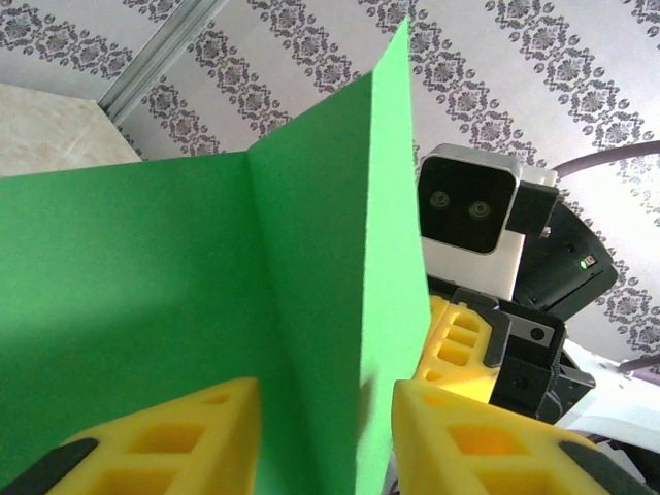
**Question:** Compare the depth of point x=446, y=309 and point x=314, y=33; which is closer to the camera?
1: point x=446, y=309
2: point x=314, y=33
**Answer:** 1

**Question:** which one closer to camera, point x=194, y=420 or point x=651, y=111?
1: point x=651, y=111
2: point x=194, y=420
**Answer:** 2

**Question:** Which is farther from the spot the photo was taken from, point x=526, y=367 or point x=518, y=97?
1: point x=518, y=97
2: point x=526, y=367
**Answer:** 1

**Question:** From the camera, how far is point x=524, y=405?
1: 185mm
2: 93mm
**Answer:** 1

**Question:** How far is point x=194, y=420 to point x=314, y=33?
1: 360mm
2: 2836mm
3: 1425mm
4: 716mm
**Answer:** 4

